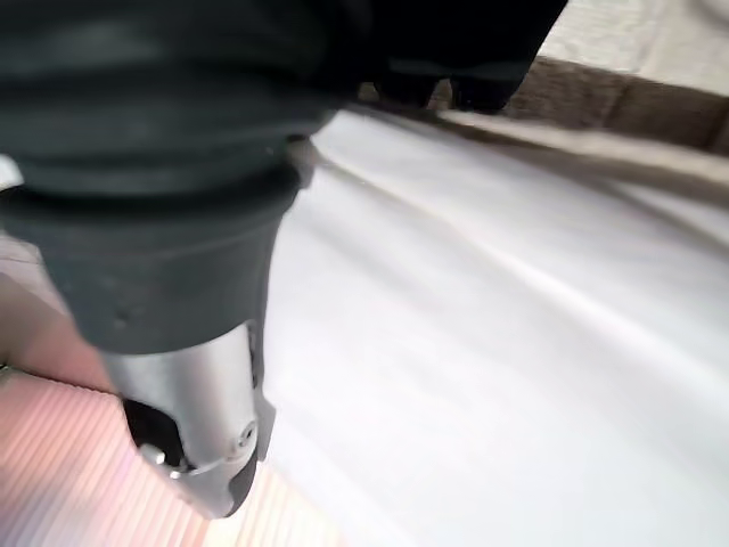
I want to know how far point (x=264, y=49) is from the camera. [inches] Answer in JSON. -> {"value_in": 4.2}
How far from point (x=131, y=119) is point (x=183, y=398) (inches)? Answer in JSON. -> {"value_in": 5.0}
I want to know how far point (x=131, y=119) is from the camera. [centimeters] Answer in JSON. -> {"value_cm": 10.0}
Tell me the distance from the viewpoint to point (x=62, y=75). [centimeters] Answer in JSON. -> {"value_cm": 9.5}
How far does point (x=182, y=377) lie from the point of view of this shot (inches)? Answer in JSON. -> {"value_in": 6.6}
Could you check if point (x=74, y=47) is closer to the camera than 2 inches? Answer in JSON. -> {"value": false}
